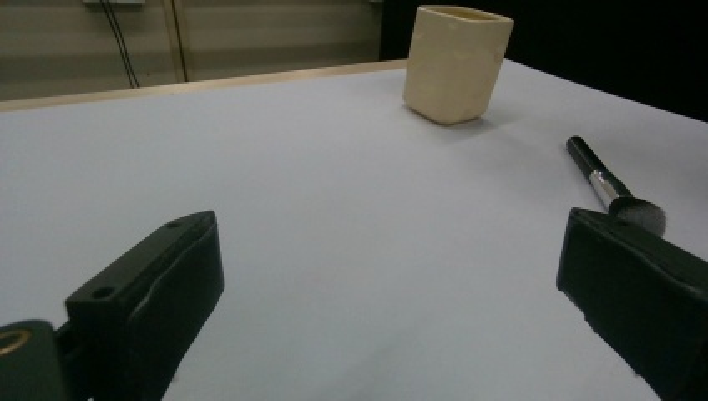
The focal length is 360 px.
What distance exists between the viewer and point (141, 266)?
0.066m

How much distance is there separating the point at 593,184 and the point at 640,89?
651 mm

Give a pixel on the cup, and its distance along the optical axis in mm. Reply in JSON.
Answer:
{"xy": [455, 62], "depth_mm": 358}

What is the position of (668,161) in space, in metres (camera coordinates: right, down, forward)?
(0.337, -0.043, 0.385)

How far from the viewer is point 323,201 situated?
0.267 metres

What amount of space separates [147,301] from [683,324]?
0.093m

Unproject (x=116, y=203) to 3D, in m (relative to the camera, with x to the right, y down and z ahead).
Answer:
(-0.161, 0.001, 0.243)

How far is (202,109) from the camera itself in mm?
376

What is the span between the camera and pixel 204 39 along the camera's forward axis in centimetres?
138.7

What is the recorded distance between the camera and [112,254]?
8.10 inches

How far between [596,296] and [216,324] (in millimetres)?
160

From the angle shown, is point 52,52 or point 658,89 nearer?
point 658,89

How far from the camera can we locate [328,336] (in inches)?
7.01

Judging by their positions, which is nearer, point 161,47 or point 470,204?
point 470,204

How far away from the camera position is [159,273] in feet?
0.222

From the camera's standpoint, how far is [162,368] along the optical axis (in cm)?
6.8

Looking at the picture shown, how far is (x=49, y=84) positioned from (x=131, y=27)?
31.5 centimetres

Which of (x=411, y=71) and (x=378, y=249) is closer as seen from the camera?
(x=378, y=249)
